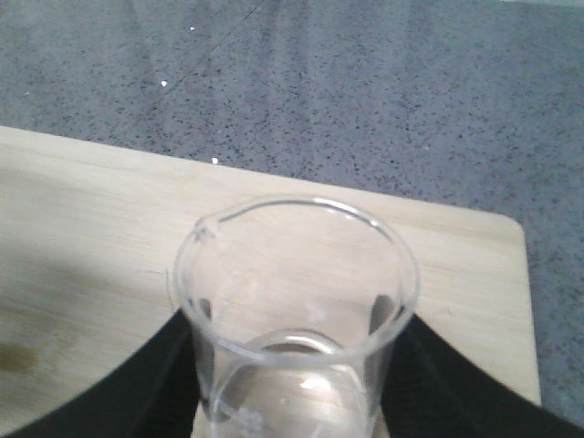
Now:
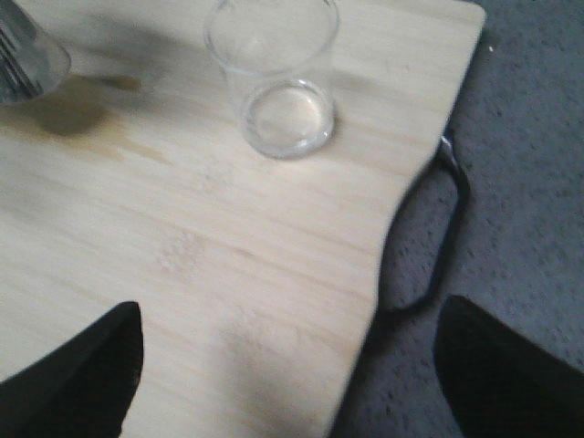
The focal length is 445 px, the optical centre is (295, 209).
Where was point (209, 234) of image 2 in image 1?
out of view
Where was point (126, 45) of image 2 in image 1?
[26, 291]
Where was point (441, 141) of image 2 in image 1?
out of view
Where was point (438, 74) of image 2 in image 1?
[497, 320]
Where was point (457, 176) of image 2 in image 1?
out of view
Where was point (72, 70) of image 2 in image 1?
out of view
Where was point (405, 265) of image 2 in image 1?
out of view
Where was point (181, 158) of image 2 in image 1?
out of view
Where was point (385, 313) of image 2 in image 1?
out of view
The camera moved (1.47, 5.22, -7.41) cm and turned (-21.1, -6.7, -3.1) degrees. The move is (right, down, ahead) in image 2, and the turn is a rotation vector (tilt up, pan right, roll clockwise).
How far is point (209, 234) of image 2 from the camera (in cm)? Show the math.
In image 1: out of view, so can't triangulate
Depth by eye ≈ 19.2 cm
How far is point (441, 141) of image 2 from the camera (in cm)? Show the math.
In image 1: out of view, so can't triangulate
Depth by eye ≈ 20.7 cm
